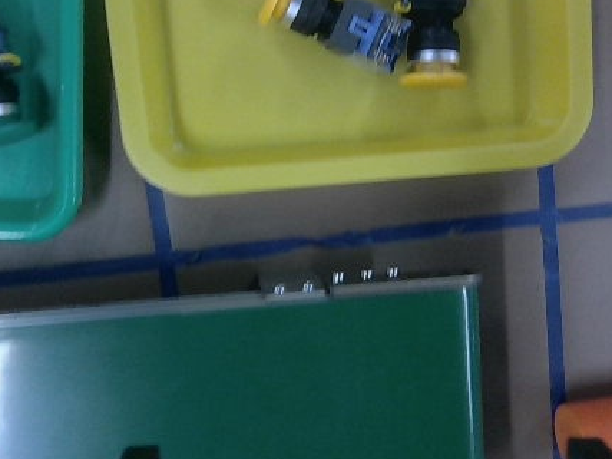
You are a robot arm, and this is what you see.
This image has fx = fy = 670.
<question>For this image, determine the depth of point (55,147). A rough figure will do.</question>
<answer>0.39 m.</answer>
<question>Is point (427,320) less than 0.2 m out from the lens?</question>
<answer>No.</answer>
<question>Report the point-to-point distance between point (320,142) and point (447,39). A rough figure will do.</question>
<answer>0.09 m.</answer>
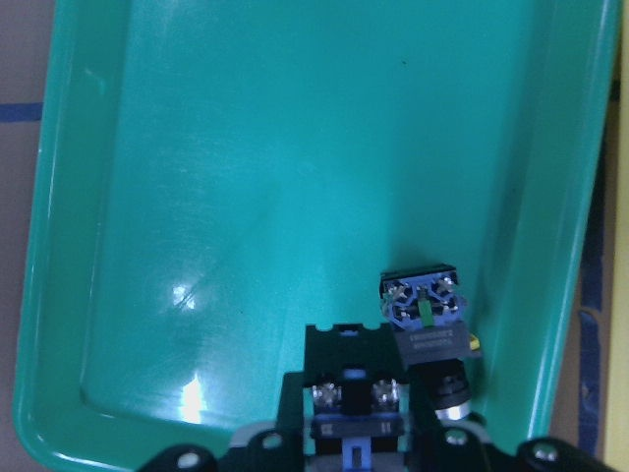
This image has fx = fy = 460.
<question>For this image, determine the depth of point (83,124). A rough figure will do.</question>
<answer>0.22 m.</answer>
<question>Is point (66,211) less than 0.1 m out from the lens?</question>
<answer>No.</answer>
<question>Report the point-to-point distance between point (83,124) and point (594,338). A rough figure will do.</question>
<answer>0.27 m.</answer>
